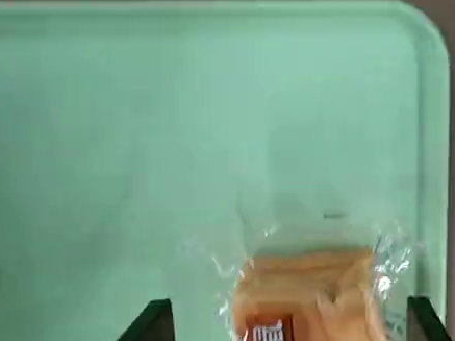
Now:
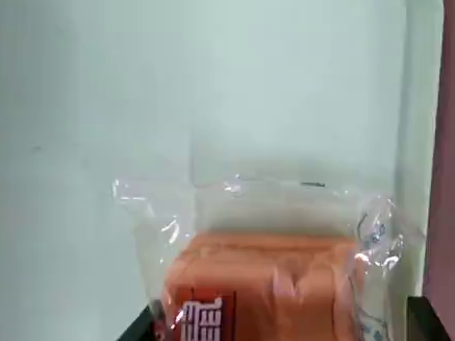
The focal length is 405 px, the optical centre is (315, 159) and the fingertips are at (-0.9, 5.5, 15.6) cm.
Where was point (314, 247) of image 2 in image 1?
[341, 263]
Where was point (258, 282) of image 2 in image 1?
[305, 305]
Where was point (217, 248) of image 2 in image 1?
[265, 273]
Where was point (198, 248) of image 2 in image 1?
[252, 278]
